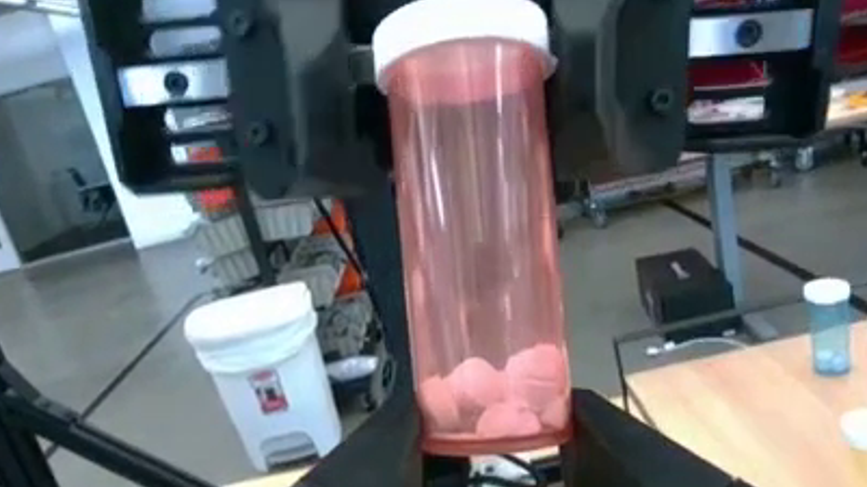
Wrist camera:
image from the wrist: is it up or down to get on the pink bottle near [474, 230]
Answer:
Up
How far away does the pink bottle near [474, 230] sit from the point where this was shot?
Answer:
10.4 cm
